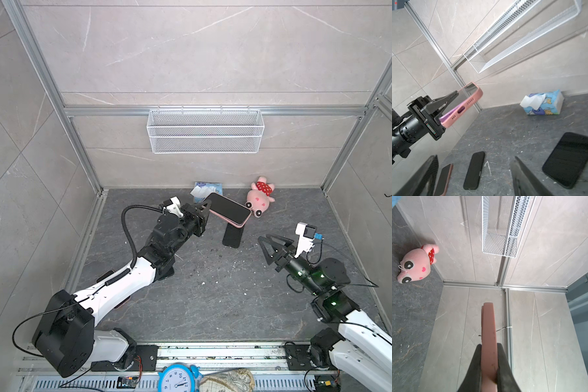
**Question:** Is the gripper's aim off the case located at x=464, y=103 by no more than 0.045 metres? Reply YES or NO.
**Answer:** YES

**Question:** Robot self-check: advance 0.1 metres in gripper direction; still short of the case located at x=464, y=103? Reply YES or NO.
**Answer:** NO

